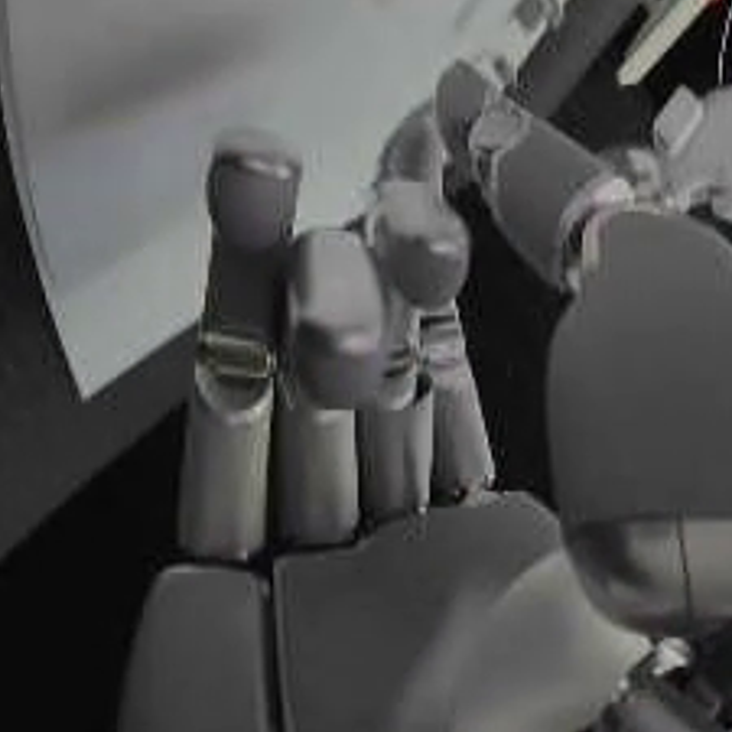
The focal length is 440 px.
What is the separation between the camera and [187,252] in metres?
0.207

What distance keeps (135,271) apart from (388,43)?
5.69 inches

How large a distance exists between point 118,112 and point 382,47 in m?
0.124

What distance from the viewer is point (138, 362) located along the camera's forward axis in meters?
0.270

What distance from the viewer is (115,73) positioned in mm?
105

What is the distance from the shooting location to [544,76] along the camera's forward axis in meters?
0.447

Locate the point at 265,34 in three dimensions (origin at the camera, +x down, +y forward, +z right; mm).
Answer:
(-86, 131, -39)

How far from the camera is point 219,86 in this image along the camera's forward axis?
138mm

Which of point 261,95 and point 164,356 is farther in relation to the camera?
point 164,356

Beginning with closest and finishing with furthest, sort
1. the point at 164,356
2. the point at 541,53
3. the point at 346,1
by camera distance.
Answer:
the point at 346,1 < the point at 164,356 < the point at 541,53

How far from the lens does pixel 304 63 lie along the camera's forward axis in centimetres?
15.8

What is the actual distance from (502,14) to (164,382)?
1.031 feet

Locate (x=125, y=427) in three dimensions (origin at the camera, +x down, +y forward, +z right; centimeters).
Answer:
(4.3, 31.7, -18.1)

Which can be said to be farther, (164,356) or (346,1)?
(164,356)

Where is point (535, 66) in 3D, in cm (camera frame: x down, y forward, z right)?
(-25.6, 39.3, 17.2)

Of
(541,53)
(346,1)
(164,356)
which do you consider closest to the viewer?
(346,1)

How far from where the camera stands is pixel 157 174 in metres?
0.151

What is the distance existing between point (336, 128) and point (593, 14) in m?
0.383

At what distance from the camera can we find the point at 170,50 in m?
0.112

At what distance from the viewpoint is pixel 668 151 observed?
1.060 ft

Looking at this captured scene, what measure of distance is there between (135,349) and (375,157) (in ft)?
0.589

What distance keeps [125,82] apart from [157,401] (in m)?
0.255
